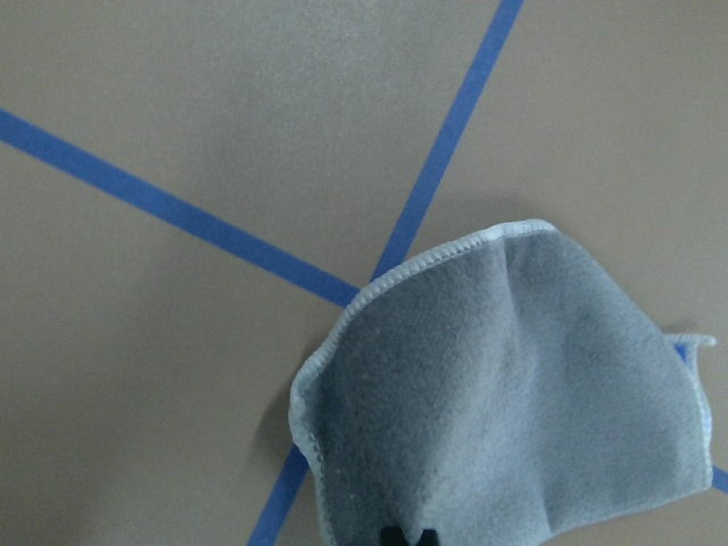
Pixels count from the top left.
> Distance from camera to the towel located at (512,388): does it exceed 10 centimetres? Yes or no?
yes
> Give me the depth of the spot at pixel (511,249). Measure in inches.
8.6 inches
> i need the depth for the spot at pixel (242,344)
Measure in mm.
205 millimetres
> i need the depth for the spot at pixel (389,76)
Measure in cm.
22.3 centimetres
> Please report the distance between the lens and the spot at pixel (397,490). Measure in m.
0.164 metres
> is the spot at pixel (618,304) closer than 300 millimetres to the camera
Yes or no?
yes
